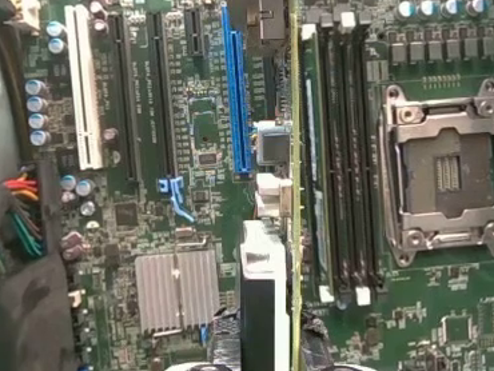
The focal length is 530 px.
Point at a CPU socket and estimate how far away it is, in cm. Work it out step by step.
Location: (446, 152)
Edges: (442, 100), (450, 247)
Apparent size = sqrt((450 - 442)^2 + (247 - 100)^2) = 147 px
Actual size ≈ 8.3 cm
Depth = focal length * actual size / apparent size = 530 * 8.3 / 147 = 29.9 cm
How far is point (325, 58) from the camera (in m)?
0.289
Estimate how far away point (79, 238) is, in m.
0.292
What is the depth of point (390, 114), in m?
0.294
